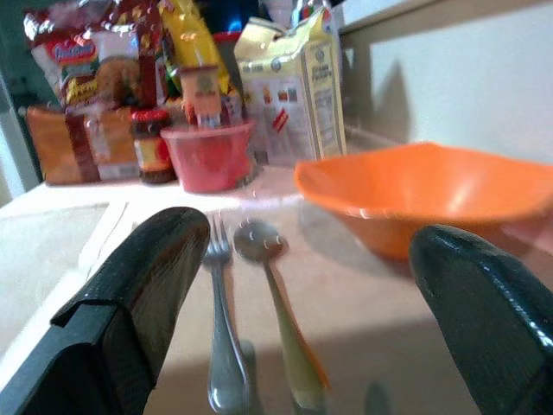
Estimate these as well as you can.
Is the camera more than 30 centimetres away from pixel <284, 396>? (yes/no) No
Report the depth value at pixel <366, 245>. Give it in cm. ~28.6 centimetres
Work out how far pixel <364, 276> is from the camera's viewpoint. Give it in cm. ~26.4 centimetres
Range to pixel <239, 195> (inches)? ~18.2 inches
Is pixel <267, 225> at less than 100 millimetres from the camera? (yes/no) No
